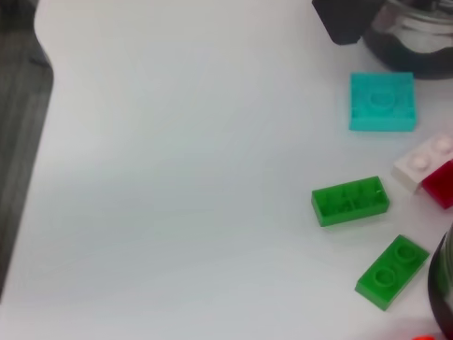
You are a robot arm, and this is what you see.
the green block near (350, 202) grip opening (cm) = 1.8
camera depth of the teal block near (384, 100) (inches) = 11.6
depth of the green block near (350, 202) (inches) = 10.6
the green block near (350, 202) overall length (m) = 0.033
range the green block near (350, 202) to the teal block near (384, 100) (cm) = 6.3
